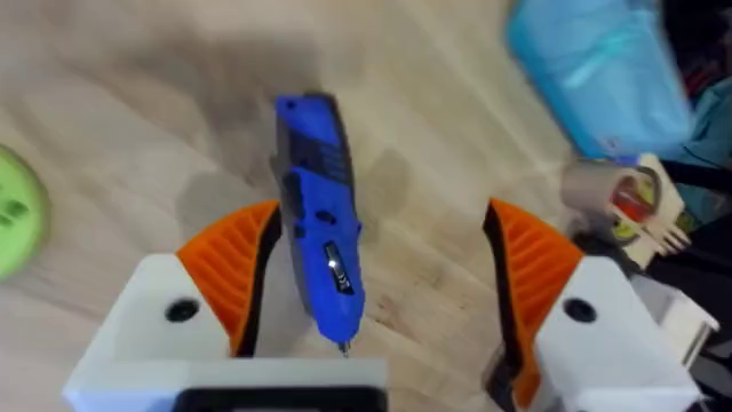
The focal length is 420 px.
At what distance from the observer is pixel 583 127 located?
0.433 m

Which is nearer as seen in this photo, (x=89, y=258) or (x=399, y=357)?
(x=89, y=258)

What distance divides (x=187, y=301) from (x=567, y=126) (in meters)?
0.431

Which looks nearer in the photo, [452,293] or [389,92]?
[389,92]

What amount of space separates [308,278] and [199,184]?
0.357 ft

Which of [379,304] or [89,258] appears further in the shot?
[379,304]

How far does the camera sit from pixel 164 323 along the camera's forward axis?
11.8 centimetres

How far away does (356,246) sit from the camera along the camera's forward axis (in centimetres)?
33.7

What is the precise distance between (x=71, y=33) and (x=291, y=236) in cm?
19.6

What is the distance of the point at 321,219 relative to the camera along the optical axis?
31.7 centimetres

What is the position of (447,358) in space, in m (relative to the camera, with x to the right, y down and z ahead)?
(0.086, 0.179, 0.472)

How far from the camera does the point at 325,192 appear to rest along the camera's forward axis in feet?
1.024

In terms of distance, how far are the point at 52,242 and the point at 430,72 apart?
31.0 centimetres

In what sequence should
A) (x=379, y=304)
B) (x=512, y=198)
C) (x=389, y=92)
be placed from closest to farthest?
1. (x=389, y=92)
2. (x=379, y=304)
3. (x=512, y=198)

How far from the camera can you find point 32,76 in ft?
0.802

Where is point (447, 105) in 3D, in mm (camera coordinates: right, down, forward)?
(70, -87, 384)

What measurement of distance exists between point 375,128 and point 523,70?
0.555 feet

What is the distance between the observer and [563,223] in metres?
0.507

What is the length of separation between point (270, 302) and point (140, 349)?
0.833ft

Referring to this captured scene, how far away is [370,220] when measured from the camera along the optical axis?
15.03 inches

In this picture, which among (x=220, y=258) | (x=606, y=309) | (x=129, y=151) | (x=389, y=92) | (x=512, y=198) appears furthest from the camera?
(x=512, y=198)

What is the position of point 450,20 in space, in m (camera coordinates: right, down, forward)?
(0.067, -0.154, 0.357)

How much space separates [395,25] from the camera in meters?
0.337
